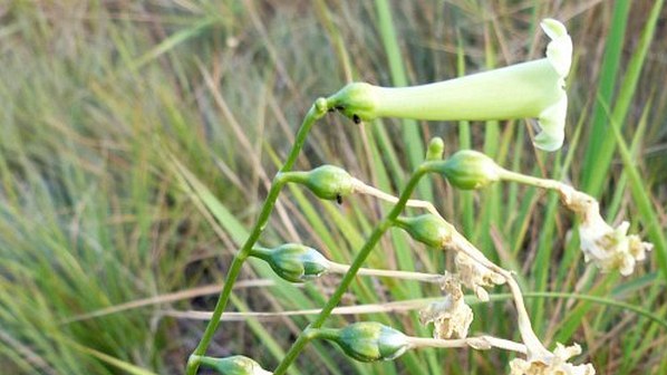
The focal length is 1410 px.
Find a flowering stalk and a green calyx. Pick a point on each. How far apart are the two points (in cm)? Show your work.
Flowering stalk: pixel (232, 279), depth ≈ 24.4 cm
Green calyx: pixel (367, 340), depth ≈ 24.8 cm
Gap in the image plane ≈ 2.6 cm
Depth gap = 24.8 - 24.4 = 0.4 cm
Total distance = √(gap in the image plane² + depth gap²) = √(2.6² + 0.4²) = 2.6 cm
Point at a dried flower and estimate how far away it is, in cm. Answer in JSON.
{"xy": [603, 236], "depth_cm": 22.8}
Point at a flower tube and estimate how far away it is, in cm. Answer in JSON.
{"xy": [479, 94], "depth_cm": 24.1}
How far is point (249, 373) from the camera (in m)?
0.260
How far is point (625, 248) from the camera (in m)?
0.226
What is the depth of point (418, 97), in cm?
24.3
